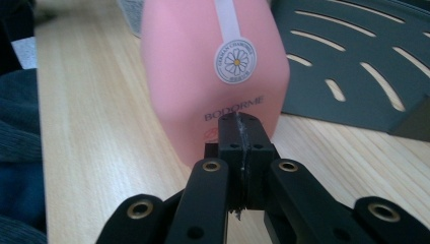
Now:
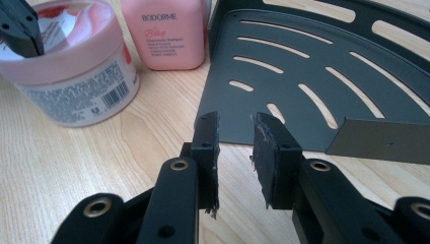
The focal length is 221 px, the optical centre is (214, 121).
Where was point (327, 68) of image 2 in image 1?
[394, 48]
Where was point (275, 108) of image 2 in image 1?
[334, 84]
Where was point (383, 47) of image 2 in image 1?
out of view
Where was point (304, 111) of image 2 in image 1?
[367, 90]
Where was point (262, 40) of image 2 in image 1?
[321, 15]
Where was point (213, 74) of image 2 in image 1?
hidden
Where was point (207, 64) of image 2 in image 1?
hidden
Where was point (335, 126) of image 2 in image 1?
[400, 108]
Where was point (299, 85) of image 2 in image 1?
[362, 64]
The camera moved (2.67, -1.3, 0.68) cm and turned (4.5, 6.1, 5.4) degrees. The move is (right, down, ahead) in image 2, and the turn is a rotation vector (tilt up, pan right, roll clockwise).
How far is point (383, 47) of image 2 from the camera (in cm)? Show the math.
In image 1: out of view, so can't triangulate
Estimated depth ≈ 23.0 cm
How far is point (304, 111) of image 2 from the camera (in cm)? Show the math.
In image 1: (367, 90)
Lens distortion: small
Corrected for the turn = (367, 90) rotated by (-4.5, -6.1, -5.4) degrees = (331, 97)
Shift in x = 331 - 304 = 27 px
Pixels from centre = 331 - 214 = 117 px
Depth = (focal length × move right - pixels from centre × move ahead) / shift = (221 × 2.67 - 117 × 0.68) / 27 = (590.07 - 79.56) / 27 = 510.51 / 27 = 18.9 cm
